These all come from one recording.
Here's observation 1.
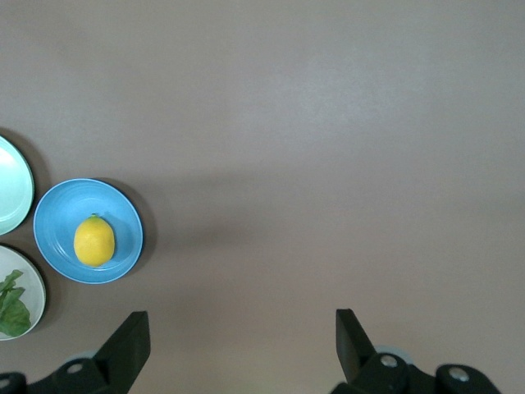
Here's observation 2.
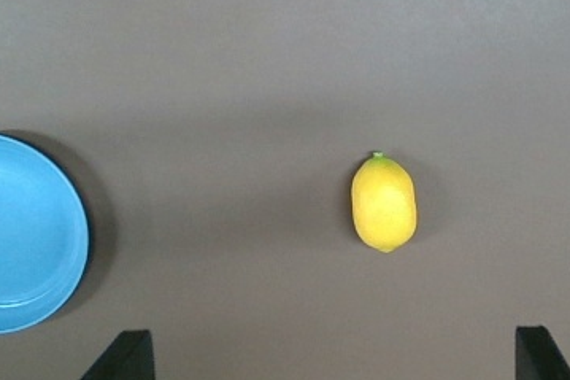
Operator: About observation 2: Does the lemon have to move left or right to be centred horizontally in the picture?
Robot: left
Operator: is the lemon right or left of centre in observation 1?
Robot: left
